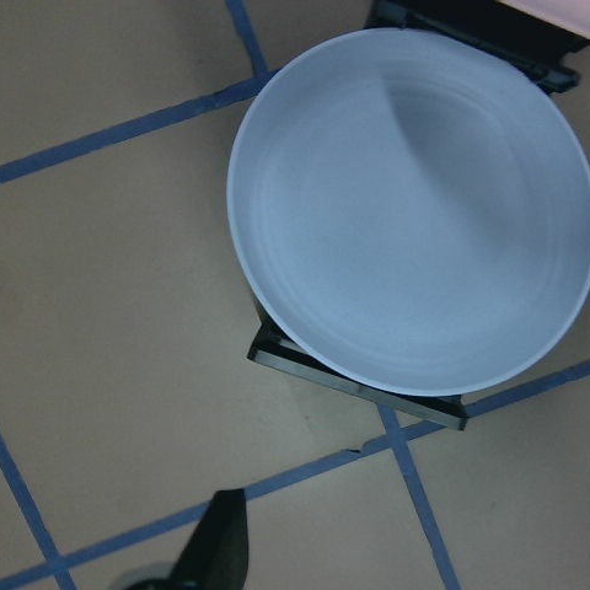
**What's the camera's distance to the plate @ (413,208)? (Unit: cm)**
33 cm

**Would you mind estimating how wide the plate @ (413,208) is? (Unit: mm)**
197 mm

